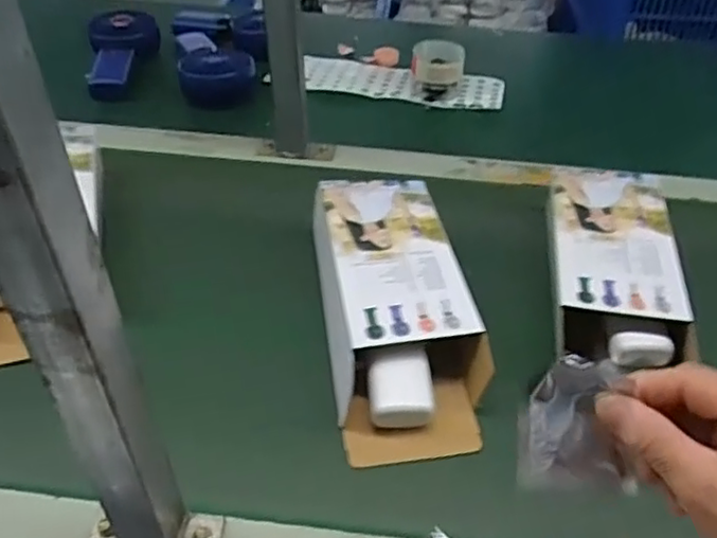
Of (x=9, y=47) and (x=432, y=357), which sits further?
(x=432, y=357)

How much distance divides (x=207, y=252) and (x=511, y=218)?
12.20 inches

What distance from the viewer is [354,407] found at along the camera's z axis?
0.50 m

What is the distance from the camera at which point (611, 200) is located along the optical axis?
2.041 feet

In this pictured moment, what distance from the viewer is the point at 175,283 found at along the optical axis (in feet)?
2.29

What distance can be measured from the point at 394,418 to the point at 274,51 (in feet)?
1.23

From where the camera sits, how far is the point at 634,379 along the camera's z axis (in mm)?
349

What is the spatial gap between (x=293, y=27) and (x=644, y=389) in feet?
1.53

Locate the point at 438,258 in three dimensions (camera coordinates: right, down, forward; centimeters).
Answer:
(6.5, -0.8, 56.3)

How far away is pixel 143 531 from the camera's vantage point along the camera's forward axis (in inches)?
15.97

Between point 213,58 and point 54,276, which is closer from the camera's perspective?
point 54,276

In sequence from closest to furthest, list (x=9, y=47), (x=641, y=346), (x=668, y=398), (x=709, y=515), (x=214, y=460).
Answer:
(x=9, y=47)
(x=709, y=515)
(x=668, y=398)
(x=641, y=346)
(x=214, y=460)

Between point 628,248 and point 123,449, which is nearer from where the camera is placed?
point 123,449

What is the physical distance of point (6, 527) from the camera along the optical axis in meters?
0.45

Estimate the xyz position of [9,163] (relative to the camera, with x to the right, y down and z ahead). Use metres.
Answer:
(-0.119, -0.036, 0.242)

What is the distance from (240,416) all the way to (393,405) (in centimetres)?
24.3

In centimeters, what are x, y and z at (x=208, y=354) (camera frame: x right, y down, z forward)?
(-14.8, 8.4, 69.2)

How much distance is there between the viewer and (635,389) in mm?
348

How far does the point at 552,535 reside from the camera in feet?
1.93

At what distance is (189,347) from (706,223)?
52.9 cm

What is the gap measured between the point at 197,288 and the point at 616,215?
406mm

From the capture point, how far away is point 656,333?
0.54 meters

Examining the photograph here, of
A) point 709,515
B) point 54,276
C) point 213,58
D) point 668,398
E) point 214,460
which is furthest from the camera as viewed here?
point 213,58
